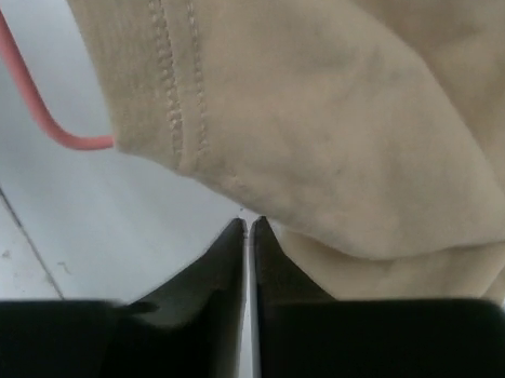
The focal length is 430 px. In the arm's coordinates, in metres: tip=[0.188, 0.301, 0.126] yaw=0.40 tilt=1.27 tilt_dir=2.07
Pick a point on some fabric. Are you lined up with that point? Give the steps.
Fabric: at (371, 75)
Going straight down, the gripper lands at: (248, 227)
Gap right in the picture ≈ 0.047 m
Gap up in the picture ≈ 0.034 m
Picture right, in the arm's axes = (cos(yaw), sin(yaw)) = (cos(0.40), sin(0.40)) = (0.921, 0.389)
Picture up, in the arm's axes = (-sin(yaw), cos(yaw)) = (-0.389, 0.921)
Move = gap right × picture right + gap up × picture up = 0.047 × (0.921, 0.389) + 0.034 × (-0.389, 0.921) = (0.030, 0.050) m
New position = tip + move = (0.188, 0.301) + (0.030, 0.050) = (0.218, 0.351) m
Distance to move = √(0.030² + 0.050²) = 0.058 m
Lined up (within 0.02 m)? 0.058 ≥ 0.02, so no
